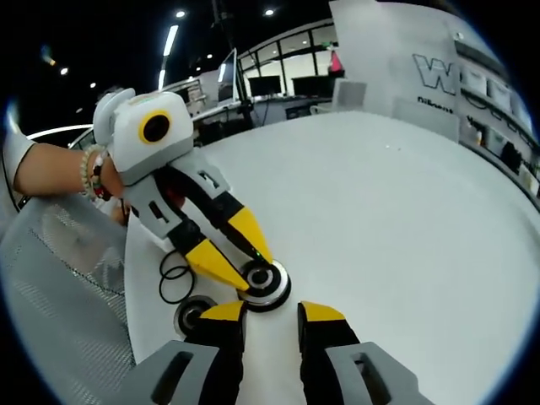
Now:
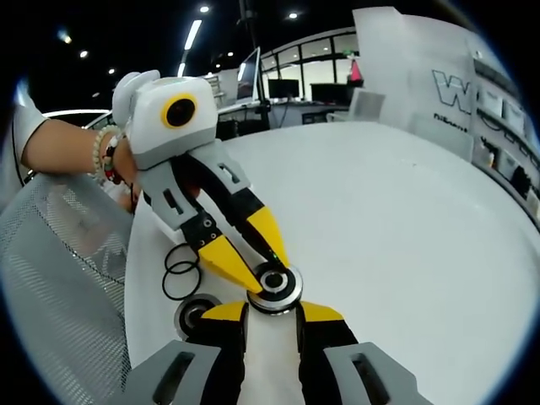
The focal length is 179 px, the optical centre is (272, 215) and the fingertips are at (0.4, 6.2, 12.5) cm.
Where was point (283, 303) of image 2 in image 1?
[271, 298]
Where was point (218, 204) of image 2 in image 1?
[202, 210]
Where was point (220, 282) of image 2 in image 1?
[212, 283]
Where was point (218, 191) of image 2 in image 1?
[200, 198]
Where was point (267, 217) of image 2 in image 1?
[247, 217]
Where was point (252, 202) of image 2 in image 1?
[232, 205]
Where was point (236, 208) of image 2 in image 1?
[218, 212]
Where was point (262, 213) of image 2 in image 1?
[243, 214]
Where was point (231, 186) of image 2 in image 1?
[212, 191]
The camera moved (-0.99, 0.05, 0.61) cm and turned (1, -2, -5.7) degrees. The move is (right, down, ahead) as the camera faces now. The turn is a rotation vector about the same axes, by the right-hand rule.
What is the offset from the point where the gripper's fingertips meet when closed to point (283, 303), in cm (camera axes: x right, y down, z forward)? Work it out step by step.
Match in image 1: (271, 298)
Lens distortion: too large to triangulate
Depth ≈ 11.2 cm
Right of the camera ≈ 0.8 cm
Down from the camera ≈ 6.1 cm
Offset = (right, down, depth) - fingertips = (0.8, 6.1, 11.2) - (0.4, 6.2, 12.5) = (0.4, -0.1, -1.3) cm
Is that point where the fingertips would close? yes
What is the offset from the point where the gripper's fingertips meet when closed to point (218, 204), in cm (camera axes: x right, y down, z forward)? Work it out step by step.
Match in image 1: (202, 210)
Lens distortion: small
Corrected for the turn = (202, 210) rotated by (-1, 2, 5.7) degrees = (210, 207)
Shift in x = 210 - 218 = -8 px, too small to triangulate
Depth ≈ 15.4 cm
Right of the camera ≈ -4.8 cm
Down from the camera ≈ -1.0 cm
Offset = (right, down, depth) - fingertips = (-4.8, -1.0, 15.4) - (0.4, 6.2, 12.5) = (-5.2, -7.2, 2.9) cm
Is that point where the fingertips would close? no
